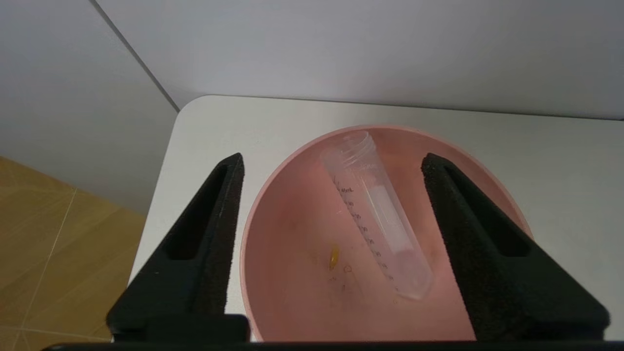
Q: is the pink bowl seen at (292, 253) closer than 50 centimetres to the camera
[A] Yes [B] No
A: A
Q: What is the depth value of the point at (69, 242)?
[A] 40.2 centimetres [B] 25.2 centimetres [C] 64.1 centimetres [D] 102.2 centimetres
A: D
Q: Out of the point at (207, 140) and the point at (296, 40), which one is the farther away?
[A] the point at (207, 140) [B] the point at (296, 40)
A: A
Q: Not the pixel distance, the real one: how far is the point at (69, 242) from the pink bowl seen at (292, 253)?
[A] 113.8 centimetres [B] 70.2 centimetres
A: A
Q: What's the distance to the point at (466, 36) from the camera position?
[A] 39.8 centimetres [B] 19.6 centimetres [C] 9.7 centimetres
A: B
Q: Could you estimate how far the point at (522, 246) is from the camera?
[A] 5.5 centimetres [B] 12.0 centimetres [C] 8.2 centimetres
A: C
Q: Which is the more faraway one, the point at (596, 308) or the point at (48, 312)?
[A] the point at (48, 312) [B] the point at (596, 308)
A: A
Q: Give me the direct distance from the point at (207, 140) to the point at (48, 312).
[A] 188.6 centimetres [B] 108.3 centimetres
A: B
